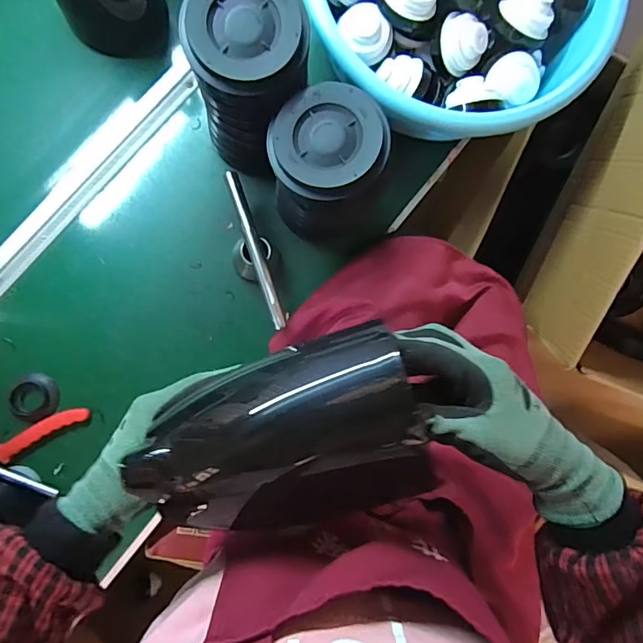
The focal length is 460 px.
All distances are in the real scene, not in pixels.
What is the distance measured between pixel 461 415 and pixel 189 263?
434mm

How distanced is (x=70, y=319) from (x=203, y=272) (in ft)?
0.592

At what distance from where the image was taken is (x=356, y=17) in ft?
1.777

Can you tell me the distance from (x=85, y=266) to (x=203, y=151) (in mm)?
218

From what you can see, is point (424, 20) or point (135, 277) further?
point (135, 277)

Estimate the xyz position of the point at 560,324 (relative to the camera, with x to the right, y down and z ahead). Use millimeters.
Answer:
(331, 4, 639)

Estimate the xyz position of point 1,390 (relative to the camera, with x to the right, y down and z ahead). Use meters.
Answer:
(-0.403, 0.087, 0.579)

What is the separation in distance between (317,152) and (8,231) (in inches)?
16.41

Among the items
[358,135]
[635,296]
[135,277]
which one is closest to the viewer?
[358,135]

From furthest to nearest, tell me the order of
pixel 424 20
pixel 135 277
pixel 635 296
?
pixel 635 296 > pixel 135 277 > pixel 424 20

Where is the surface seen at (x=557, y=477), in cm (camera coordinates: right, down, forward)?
(16.0, 10.6, 31.2)

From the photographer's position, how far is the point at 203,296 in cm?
62.5

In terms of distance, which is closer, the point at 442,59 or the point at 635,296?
the point at 442,59

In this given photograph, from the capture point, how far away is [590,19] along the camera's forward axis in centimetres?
55.5

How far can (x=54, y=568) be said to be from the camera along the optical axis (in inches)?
12.09

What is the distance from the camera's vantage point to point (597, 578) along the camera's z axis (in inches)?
12.14

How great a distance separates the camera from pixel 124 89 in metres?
0.614

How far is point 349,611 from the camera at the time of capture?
9.88 inches

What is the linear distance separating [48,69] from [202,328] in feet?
1.235

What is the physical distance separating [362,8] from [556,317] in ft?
1.562

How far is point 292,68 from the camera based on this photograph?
448 millimetres

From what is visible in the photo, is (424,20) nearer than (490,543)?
No

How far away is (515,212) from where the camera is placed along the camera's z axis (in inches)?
33.11
